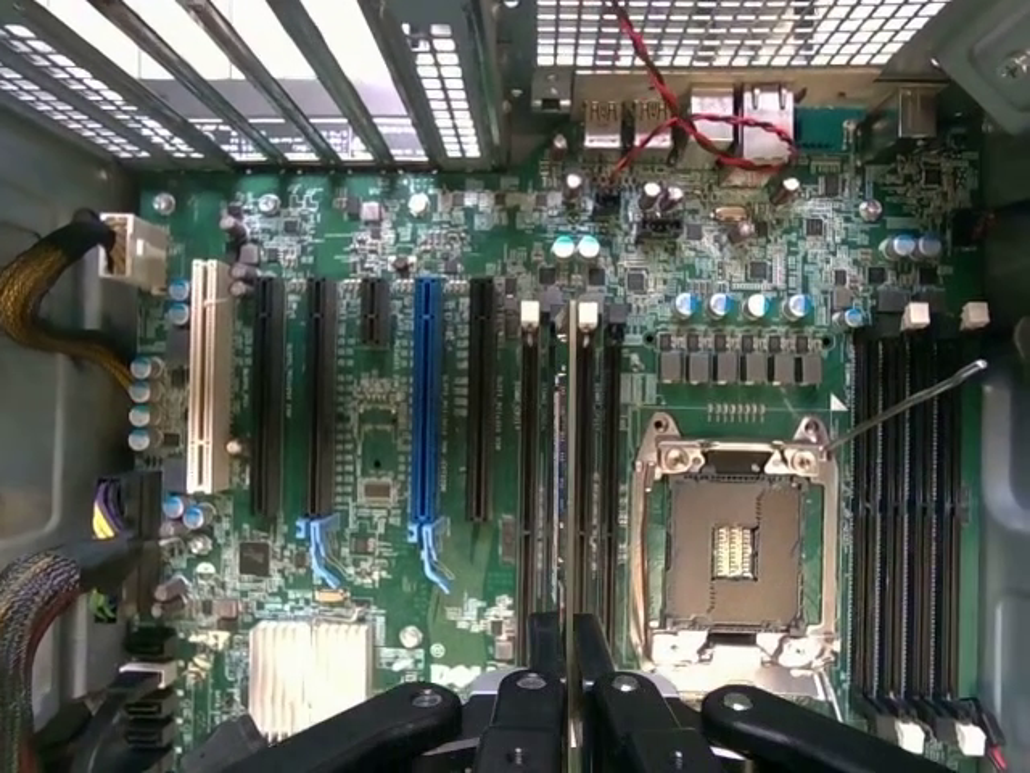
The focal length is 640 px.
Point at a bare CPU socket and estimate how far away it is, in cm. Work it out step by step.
Location: (733, 548)
Edge pixels: (733, 482), (733, 628)
Size in the image = 628 - 482 = 146 px
True size ≈ 5.5 cm
Depth = focal length * true size / size in the image = 640 * 5.5 / 146 = 24.1 cm
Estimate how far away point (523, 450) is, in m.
0.239
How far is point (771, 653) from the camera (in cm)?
23.5
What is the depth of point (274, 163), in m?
0.240
